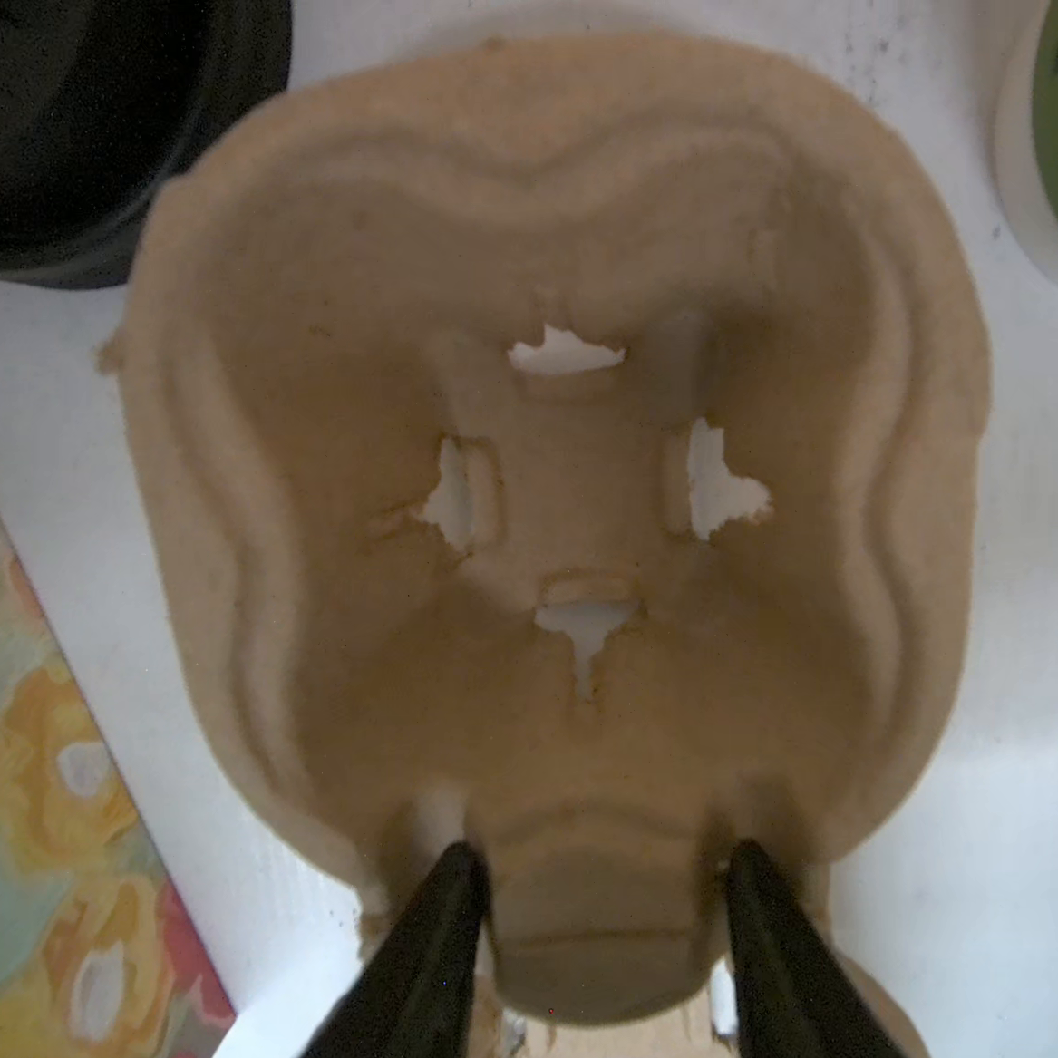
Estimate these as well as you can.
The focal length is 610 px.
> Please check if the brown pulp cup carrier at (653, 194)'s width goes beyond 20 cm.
no
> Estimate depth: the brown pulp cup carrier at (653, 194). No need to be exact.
Looks like 8 cm.
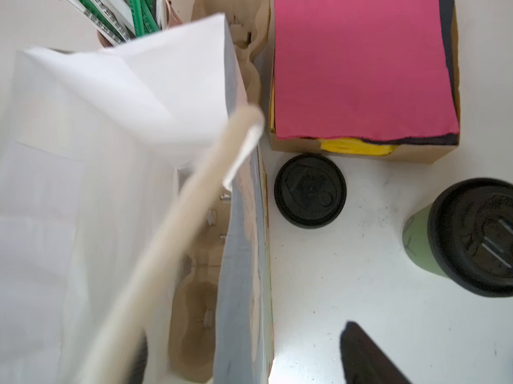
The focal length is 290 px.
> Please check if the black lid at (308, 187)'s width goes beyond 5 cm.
yes
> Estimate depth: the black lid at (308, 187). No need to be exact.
Looks like 35 cm.
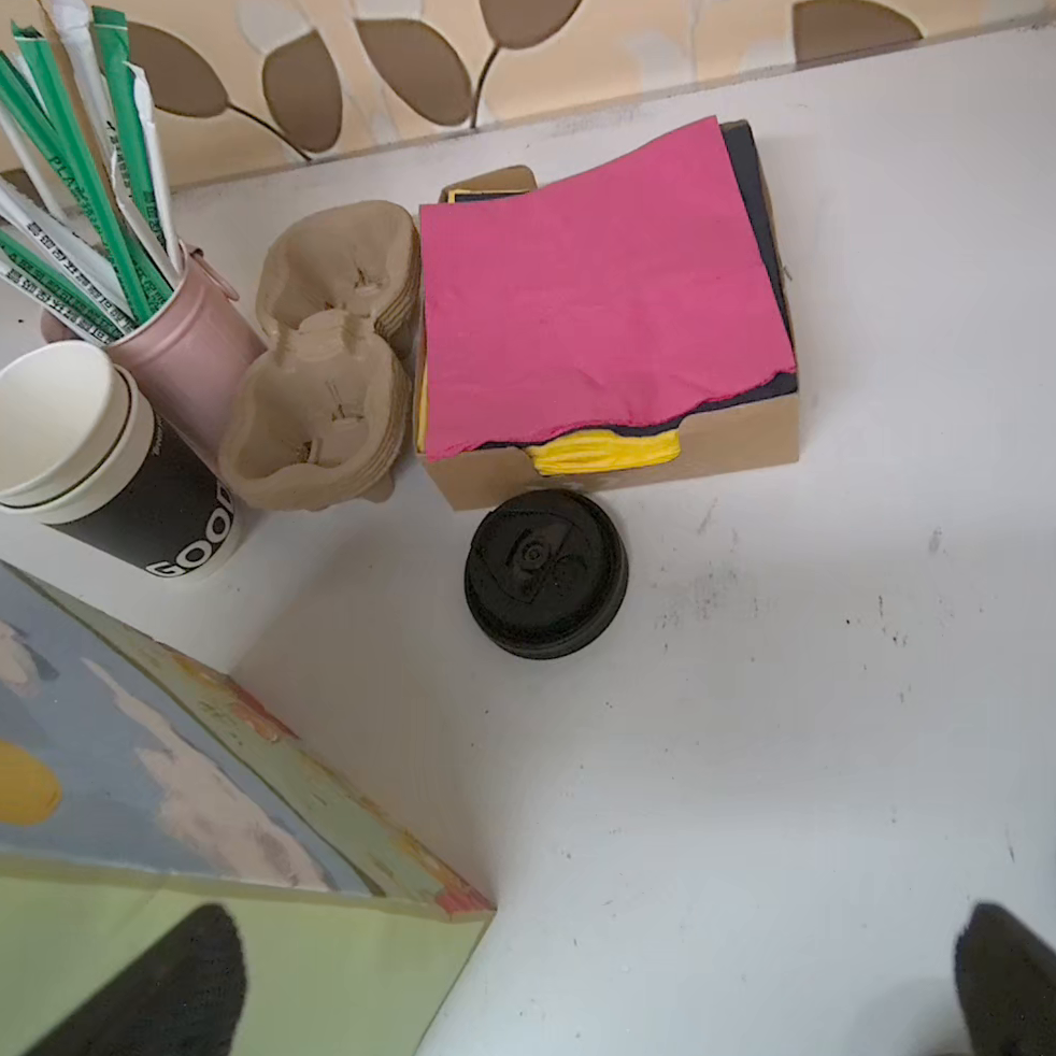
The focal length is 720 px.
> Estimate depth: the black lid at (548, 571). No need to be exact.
Looks like 38 cm.
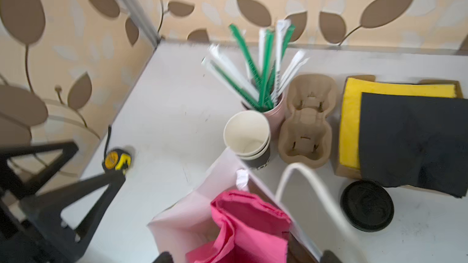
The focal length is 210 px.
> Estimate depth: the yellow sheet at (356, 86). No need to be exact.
Looks like 46 cm.
